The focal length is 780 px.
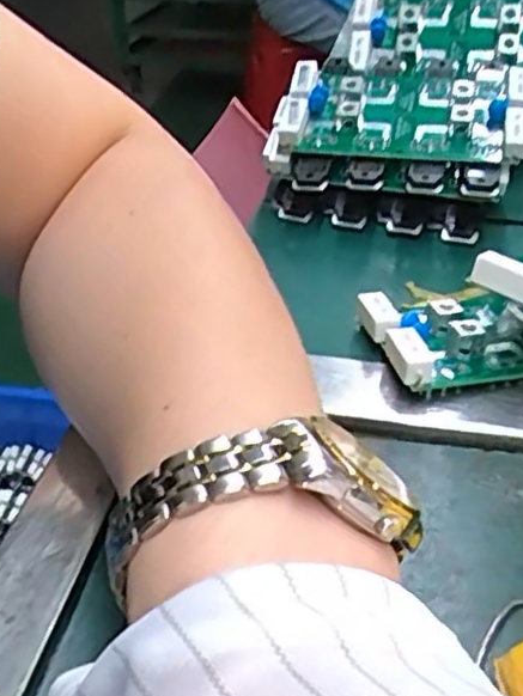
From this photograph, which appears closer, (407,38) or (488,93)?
(488,93)

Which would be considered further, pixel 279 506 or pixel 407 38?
pixel 407 38

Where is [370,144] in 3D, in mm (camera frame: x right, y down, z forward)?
(49, -92, 354)

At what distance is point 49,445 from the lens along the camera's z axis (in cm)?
114.2

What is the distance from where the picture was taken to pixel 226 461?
0.503ft

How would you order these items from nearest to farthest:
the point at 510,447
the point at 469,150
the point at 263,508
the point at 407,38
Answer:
the point at 263,508
the point at 510,447
the point at 469,150
the point at 407,38

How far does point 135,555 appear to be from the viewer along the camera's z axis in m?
0.149

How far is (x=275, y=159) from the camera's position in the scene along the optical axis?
0.365 metres

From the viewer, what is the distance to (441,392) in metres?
0.262

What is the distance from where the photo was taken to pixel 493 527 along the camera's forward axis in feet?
0.730

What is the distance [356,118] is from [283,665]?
286 mm

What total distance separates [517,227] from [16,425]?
3.072 ft

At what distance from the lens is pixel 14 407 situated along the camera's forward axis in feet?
3.798

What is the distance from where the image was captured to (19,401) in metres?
1.160

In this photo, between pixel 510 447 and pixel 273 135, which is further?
pixel 273 135

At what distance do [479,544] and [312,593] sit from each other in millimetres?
103

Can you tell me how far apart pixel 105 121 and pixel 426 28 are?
0.691 ft

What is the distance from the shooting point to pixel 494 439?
250 mm

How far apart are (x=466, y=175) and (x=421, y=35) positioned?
11.3 centimetres

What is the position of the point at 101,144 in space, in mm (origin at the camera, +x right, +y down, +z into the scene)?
(-55, -70, 272)

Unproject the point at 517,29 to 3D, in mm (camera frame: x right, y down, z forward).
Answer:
(134, -167, 407)

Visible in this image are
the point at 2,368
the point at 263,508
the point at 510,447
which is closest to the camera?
the point at 263,508

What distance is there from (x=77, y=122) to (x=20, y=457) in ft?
3.123
